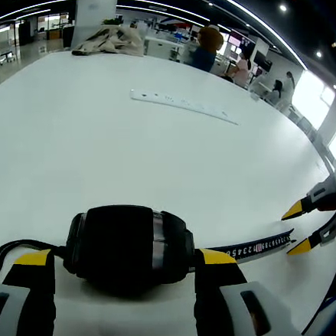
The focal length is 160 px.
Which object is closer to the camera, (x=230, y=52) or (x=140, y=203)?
(x=140, y=203)

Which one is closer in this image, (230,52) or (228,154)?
(228,154)

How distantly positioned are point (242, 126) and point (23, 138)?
51.4 centimetres

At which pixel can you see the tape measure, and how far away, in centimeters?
(127, 240), 6.8 centimeters

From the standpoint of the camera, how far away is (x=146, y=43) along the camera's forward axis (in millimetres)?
2350

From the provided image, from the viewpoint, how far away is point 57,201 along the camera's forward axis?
14.0cm

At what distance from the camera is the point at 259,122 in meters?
0.537

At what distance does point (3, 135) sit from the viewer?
158 millimetres

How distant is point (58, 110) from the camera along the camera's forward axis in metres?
0.234

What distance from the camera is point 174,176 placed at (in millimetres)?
218

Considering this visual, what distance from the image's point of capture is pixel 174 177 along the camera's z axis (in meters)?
0.217

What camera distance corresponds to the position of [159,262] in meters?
0.067

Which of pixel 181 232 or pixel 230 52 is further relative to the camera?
pixel 230 52

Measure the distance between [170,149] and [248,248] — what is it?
184mm

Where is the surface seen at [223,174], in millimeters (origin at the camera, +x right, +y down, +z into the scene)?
(92, 9, 257)

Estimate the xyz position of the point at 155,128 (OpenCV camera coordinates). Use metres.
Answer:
(-0.021, -0.067, 0.274)

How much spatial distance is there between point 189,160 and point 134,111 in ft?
0.461

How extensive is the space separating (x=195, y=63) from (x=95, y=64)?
2.659 meters
